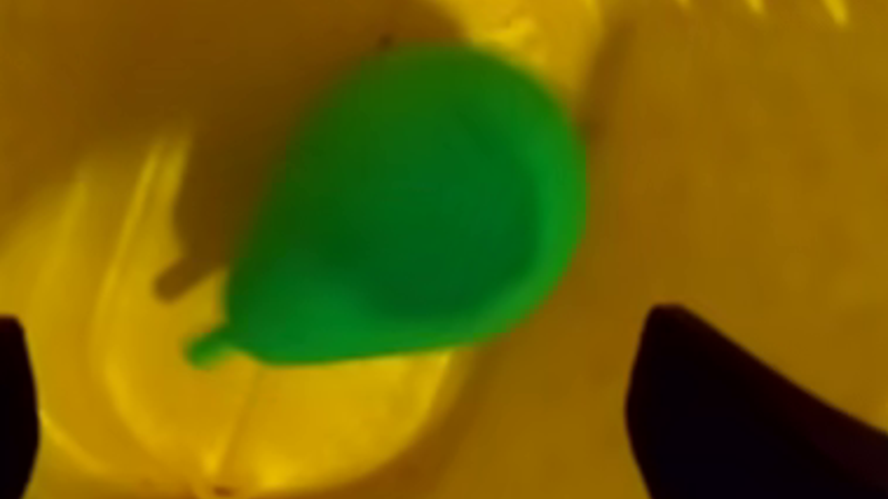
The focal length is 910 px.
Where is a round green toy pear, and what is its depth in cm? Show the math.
Pixel: (418, 223)
Edges: (353, 357), (500, 59)
Span in the image = sqrt((500 - 353)^2 + (357 - 59)^2) = 332 px
Actual span ≈ 7.9 cm
Depth = focal length * actual span / span in the image = 910 * 7.9 / 332 = 21.7 cm
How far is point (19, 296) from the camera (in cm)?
21.1
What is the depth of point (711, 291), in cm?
20.1
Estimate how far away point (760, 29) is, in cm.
18.5
